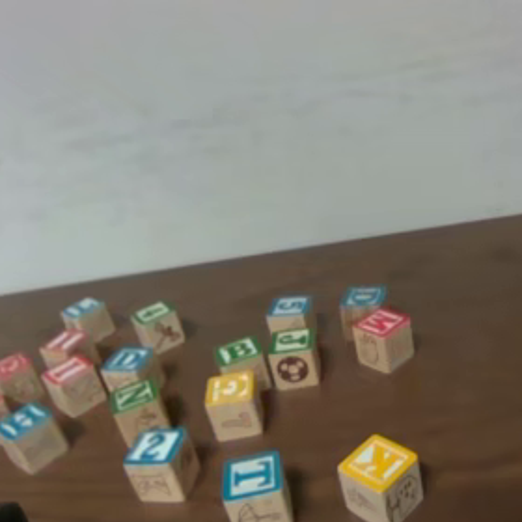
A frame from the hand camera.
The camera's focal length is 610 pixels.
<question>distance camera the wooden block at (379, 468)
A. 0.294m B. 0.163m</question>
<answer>A.</answer>
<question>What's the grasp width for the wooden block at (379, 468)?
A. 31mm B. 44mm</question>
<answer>B.</answer>
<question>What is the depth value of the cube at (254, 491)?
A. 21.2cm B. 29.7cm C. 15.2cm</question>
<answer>B.</answer>
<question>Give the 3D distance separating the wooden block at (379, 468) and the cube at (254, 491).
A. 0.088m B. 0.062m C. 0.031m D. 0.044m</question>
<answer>B.</answer>
